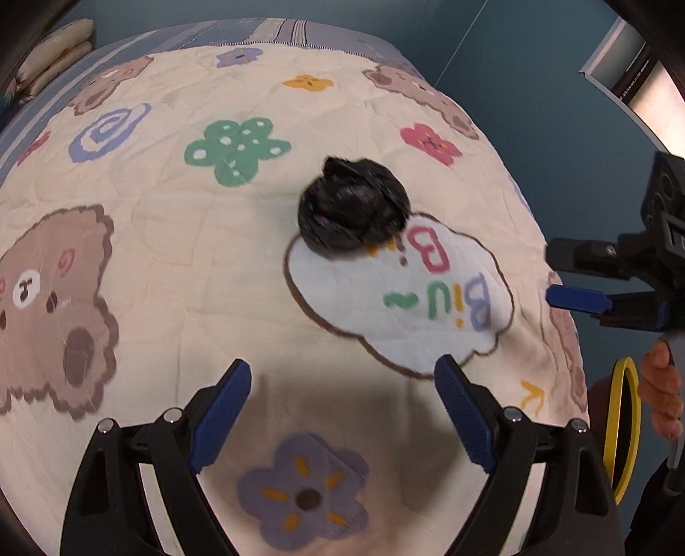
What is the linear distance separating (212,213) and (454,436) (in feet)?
0.777

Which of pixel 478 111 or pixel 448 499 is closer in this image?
pixel 448 499

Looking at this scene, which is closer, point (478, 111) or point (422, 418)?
point (422, 418)

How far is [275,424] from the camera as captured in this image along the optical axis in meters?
0.133

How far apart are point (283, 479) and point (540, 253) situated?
1.150 ft

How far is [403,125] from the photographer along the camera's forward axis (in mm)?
273

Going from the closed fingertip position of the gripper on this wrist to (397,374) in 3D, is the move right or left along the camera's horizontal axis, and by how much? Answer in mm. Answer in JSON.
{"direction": "right", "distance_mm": 36}

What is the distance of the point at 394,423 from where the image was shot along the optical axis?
14.9cm

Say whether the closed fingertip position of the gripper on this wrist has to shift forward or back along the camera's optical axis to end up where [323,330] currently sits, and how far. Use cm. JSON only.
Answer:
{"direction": "forward", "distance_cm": 3.2}

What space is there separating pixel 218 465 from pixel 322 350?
0.315 ft

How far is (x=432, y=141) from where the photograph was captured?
0.276m

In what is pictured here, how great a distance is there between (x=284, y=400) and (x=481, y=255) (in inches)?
8.06

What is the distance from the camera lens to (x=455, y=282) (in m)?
0.197

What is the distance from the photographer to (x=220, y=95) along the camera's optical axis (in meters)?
0.223

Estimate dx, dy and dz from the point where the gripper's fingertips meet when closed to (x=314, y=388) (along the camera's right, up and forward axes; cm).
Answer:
(-1.6, -2.3, 1.7)

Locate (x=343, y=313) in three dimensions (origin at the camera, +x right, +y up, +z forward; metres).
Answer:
(0.001, -0.014, 0.170)

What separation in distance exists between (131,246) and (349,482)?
0.215 m

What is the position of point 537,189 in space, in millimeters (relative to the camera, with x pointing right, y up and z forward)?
(620, 325, 621)

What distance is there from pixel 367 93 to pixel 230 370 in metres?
0.366

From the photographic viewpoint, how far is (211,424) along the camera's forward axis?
0.239 feet

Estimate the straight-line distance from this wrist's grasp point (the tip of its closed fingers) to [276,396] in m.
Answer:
0.047

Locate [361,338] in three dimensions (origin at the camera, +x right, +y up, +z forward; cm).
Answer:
(1.2, -3.0, 16.7)

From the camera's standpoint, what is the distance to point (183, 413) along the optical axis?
0.226 ft

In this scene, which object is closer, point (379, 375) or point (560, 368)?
point (379, 375)

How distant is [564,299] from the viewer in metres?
0.153

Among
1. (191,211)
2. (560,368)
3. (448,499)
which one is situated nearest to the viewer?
(448,499)

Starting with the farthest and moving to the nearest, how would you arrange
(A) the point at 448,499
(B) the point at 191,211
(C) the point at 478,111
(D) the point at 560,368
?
(C) the point at 478,111 > (D) the point at 560,368 > (B) the point at 191,211 > (A) the point at 448,499
